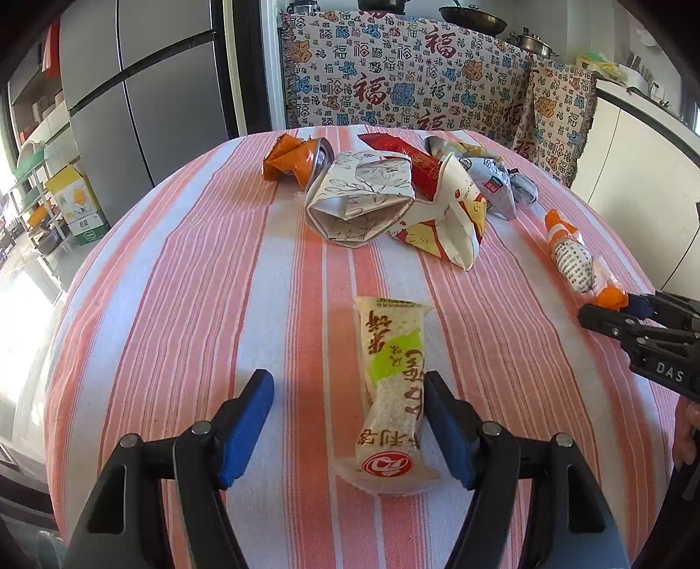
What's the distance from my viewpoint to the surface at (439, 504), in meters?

~0.085 meters

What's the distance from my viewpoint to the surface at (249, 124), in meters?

~0.748 meters

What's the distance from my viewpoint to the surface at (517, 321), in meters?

~0.143 meters

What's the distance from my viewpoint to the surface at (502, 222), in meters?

~0.214 meters

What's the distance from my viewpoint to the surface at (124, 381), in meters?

~0.115 meters

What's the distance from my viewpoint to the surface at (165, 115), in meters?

~0.650 meters

